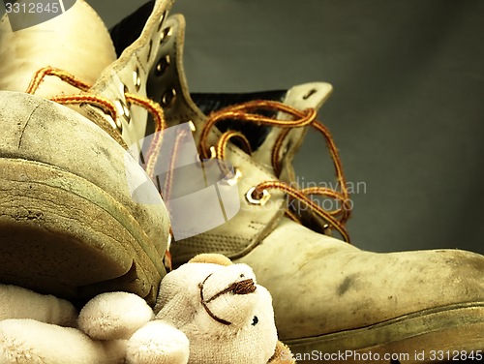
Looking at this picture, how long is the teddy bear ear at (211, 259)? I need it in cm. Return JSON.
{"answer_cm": 2.6}
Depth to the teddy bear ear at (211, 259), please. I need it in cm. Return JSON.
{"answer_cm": 49.2}
